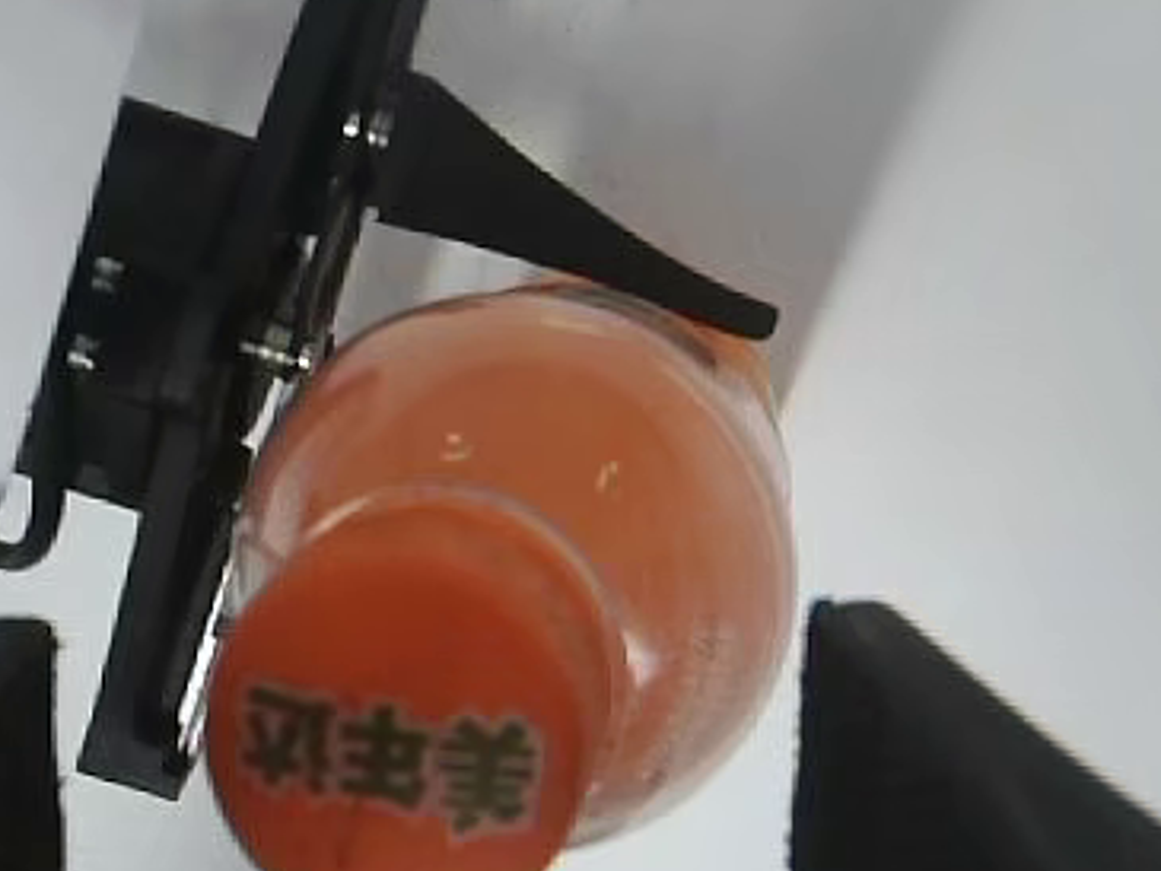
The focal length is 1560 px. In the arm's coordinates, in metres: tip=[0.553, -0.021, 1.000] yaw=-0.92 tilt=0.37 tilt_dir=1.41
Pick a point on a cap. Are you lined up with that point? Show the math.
Cap: at (415, 685)
Going straight down, the gripper lands at: (430, 733)
Gap right in the picture ≈ 0.002 m
Gap up in the picture ≈ 0.007 m
Picture right, in the arm's axes = (cos(yaw), sin(yaw)) = (cos(-0.92), sin(-0.92)) = (0.606, -0.796)
Picture up, in the arm's axes = (-sin(yaw), cos(yaw)) = (0.796, 0.606)
Move = gap right · picture right + gap up · picture up = 0.002 · (0.606, -0.796) + 0.007 · (0.796, 0.606) = (0.007, 0.003) m
New position = tip + move = (0.553, -0.021) + (0.007, 0.003) = (0.560, -0.018) m
Length of the move = √(0.007² + 0.003²) = 0.008 m
Lined up (within 0.02 m)? 0.008 < 0.02, so yes
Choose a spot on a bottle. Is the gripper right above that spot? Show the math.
Bottle: at (513, 541)
Going straight down, the gripper lands at: (430, 733)
Gap right in the picture ≈ 0.007 m
Gap up in the picture ≈ 0.015 m
Picture right, in the arm's axes = (cos(yaw), sin(yaw)) = (cos(-0.92), sin(-0.92)) = (0.606, -0.796)
Picture up, in the arm's axes = (-sin(yaw), cos(yaw)) = (0.796, 0.606)
Move = gap right · picture right + gap up · picture up = 0.007 · (0.606, -0.796) + 0.015 · (0.796, 0.606) = (0.016, 0.004) m
New position = tip + move = (0.553, -0.021) + (0.016, 0.004) = (0.569, -0.017) m
Length of the move = √(0.016² + 0.004²) = 0.016 m
Lined up (within 0.02 m)? 0.016 < 0.02, so yes
